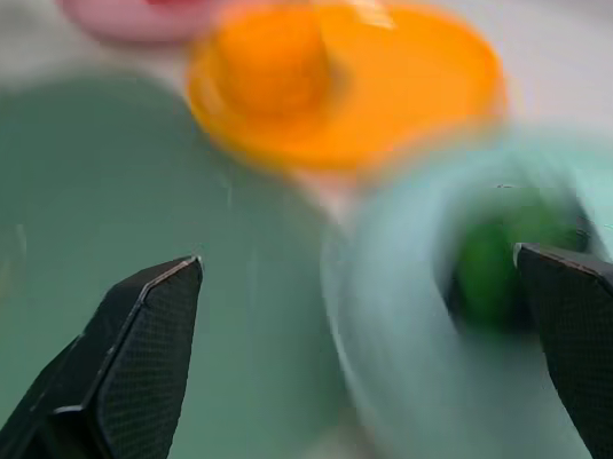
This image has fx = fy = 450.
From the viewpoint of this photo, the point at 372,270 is 18.9cm away.
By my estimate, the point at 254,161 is 25.7cm from the camera.
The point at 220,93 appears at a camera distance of 29.7cm.
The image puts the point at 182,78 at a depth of 32.1cm.
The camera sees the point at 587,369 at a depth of 7.4cm.
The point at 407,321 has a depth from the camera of 17.4cm.
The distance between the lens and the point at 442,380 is 15.6cm.
